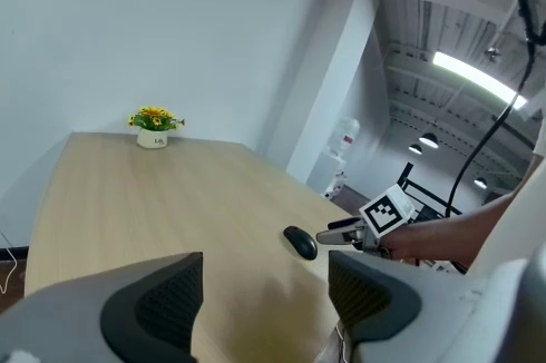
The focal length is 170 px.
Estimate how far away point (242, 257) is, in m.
0.336
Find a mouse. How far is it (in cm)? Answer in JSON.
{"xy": [299, 242], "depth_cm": 41.9}
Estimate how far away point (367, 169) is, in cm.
496.4
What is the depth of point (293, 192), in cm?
75.5
